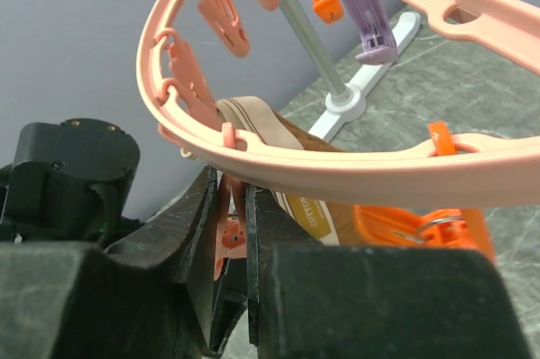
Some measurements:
What's the depth to the small pink clip at (x=232, y=225) in centimeters? A rough figure will do. 15 cm
Distance of the waistband at (x=265, y=115) from the lens in centimeters? A rough figure will do. 21 cm
so is the waistband at (x=265, y=115) left of the tool tip or what no
